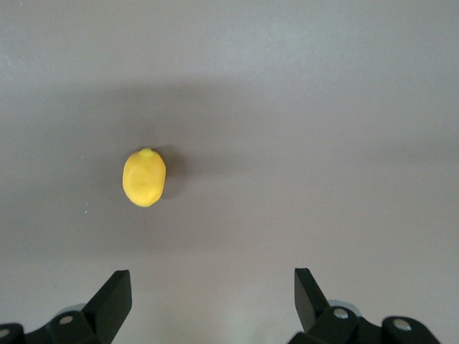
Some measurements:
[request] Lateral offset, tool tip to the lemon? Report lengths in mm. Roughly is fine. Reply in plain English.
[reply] Something like 112 mm to the left.
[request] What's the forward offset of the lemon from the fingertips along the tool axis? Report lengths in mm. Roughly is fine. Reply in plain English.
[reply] 243 mm or so.
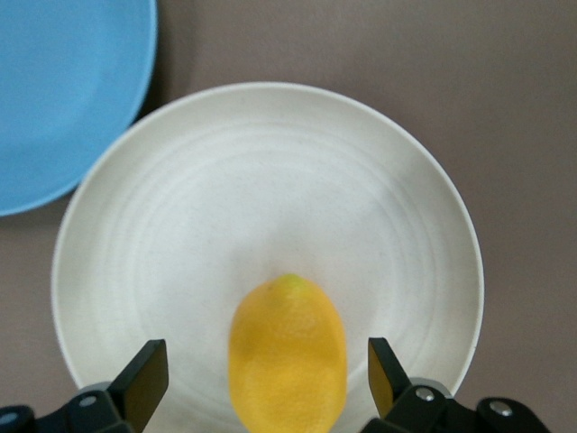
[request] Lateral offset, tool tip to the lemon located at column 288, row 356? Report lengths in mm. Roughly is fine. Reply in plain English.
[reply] Something like 10 mm to the right.
